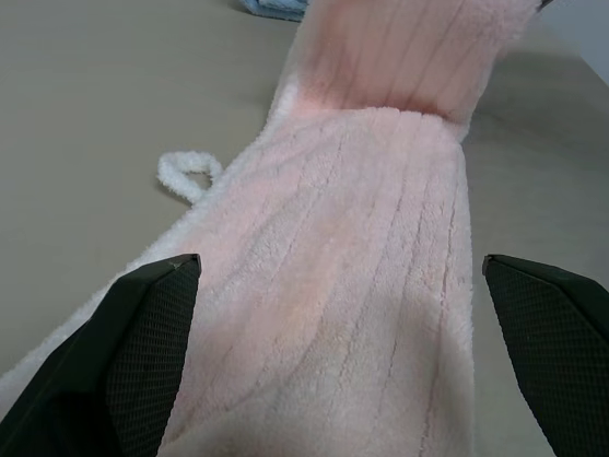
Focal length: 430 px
Distance of the spot at (139, 418) relative to the spot at (230, 269)? Give it in inches. A rough figure will do.
Answer:
3
If I'm looking through this camera, how far away is the spot at (230, 269)? Give it in inches. A rough figure will do.
Answer:
5
Need the closer of the spot at (349, 430) and the spot at (356, 188) to the camera.
Answer:
spot at (349, 430)
Range to the spot at (139, 418)? Give it in inches. A rough figure will do.
Answer:
3
closest to cam between the spot at (440, 300) and the spot at (255, 139)?
Answer:
spot at (440, 300)
Need depth of the spot at (196, 398) from the camera. Give it in inches. A rough figure will do.
Answer:
4
Now find how far the spot at (356, 188) is from the spot at (196, 398). Give it in inches. A rough figure will do.
Answer:
4
